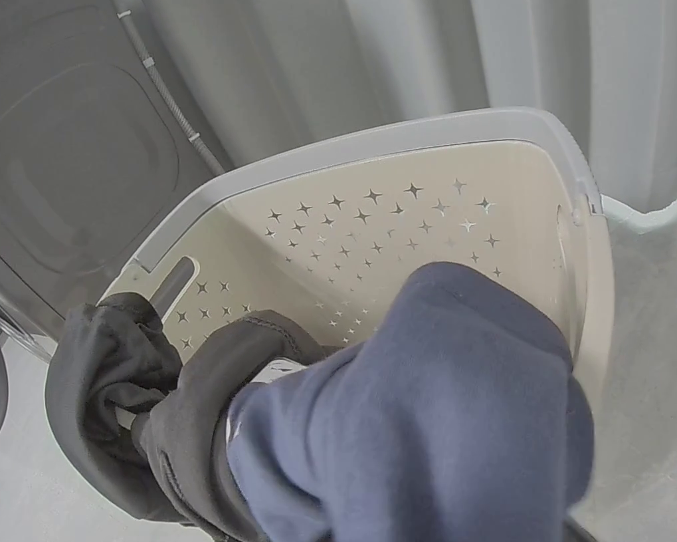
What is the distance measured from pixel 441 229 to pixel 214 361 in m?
0.231

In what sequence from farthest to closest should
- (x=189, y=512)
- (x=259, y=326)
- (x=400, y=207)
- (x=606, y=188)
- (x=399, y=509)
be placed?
(x=606, y=188) > (x=400, y=207) > (x=259, y=326) > (x=189, y=512) > (x=399, y=509)

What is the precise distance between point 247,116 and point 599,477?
2.825ft

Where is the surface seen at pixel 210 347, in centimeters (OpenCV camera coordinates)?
(-6.6, 3.7, 17.7)

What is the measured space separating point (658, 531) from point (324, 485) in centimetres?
41.1

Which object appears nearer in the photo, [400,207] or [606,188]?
[400,207]

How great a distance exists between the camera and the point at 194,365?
0.168 metres

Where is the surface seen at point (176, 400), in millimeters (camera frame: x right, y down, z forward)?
(-78, 56, 155)

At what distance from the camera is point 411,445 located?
0.236 feet

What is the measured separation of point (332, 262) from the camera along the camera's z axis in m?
0.411

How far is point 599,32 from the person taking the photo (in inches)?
15.52

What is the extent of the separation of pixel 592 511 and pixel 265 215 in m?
0.498

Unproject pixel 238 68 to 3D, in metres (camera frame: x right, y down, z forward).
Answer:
(-0.217, -0.403, 0.675)

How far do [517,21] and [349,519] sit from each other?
617 millimetres

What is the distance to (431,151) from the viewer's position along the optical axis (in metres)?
0.270

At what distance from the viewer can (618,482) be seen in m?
0.253

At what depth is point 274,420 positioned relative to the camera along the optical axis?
109 mm

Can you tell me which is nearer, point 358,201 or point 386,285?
point 358,201

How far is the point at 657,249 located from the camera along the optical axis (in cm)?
45.2

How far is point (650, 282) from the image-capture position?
0.414m

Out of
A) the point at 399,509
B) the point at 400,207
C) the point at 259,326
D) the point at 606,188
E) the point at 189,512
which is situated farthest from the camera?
the point at 606,188

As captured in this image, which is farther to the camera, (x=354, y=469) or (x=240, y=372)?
(x=240, y=372)

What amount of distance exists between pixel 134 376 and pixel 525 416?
23.7cm
